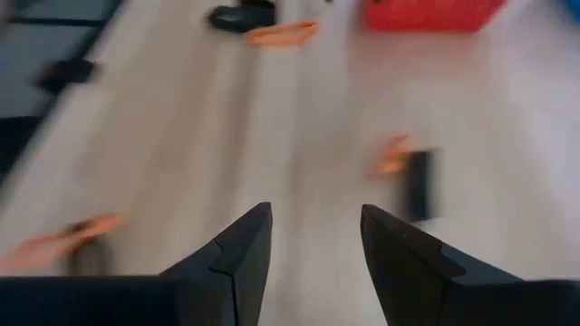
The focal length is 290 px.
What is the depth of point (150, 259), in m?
0.20
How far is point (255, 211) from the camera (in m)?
0.10
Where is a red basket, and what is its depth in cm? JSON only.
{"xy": [433, 14], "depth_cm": 29.9}
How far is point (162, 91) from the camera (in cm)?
27.7
